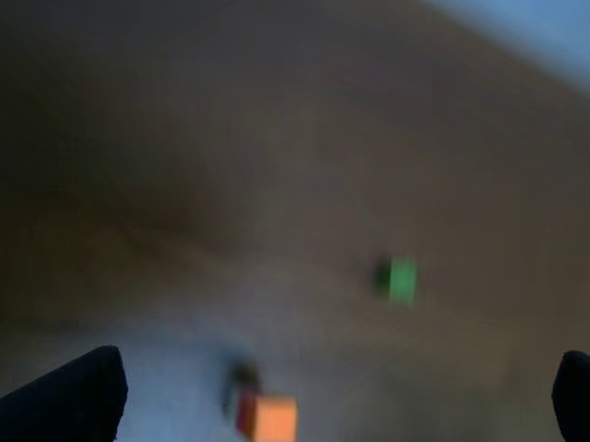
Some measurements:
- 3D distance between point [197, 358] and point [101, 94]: 225 millimetres
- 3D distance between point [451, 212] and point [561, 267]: 179 millimetres
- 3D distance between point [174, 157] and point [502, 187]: 379 millimetres
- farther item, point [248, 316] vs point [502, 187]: point [502, 187]
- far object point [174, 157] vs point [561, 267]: point [561, 267]
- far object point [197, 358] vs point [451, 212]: point [451, 212]
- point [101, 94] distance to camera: 372 millimetres
